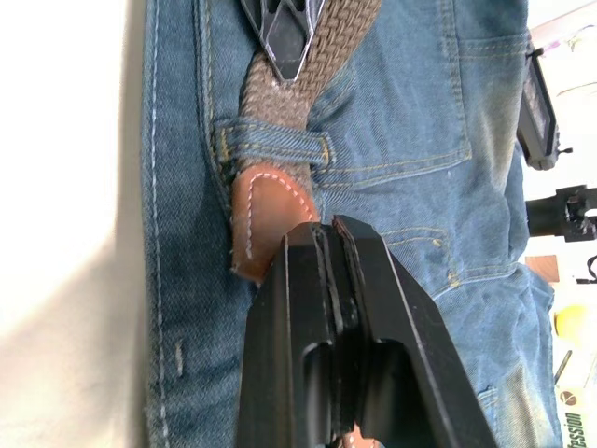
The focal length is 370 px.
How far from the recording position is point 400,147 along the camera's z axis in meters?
0.22

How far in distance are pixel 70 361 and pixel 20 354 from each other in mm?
10

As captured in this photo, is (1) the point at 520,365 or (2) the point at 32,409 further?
(1) the point at 520,365

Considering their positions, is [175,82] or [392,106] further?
[392,106]

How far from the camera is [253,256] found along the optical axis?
99 mm

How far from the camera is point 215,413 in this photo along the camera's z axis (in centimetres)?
10.0

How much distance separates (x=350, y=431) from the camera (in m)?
0.07

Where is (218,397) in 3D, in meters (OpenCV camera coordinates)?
(-0.023, 0.049, 0.101)

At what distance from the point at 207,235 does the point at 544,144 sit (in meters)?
0.57

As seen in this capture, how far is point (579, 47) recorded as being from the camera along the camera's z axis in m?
0.51

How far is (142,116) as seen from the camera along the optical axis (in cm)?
10.2

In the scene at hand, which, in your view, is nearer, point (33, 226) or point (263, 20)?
point (33, 226)

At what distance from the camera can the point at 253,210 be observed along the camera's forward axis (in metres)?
0.10

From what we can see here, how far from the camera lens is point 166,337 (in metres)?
0.10

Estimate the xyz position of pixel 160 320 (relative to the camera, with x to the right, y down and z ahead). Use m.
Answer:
(-0.036, 0.026, 0.095)

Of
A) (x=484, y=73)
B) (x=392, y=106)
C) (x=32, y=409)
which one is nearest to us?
(x=32, y=409)

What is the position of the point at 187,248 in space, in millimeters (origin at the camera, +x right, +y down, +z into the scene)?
(-31, 8, 102)

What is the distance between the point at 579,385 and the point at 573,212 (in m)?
0.22

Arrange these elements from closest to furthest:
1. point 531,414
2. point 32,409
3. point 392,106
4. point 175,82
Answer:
point 32,409
point 175,82
point 392,106
point 531,414

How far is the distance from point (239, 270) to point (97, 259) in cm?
3.7

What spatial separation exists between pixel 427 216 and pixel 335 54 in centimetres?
12.7

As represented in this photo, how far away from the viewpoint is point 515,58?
10.96 inches

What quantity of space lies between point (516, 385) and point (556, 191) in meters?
0.26
